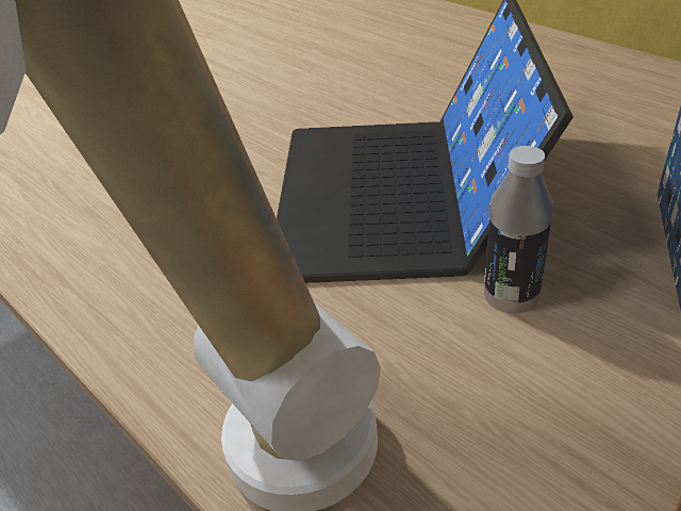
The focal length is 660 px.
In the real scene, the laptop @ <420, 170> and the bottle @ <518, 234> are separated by twenty-seven centimetres, point to point.
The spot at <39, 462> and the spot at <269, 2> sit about one hundred two centimetres from each other.
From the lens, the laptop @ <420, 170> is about eighty-two centimetres away.
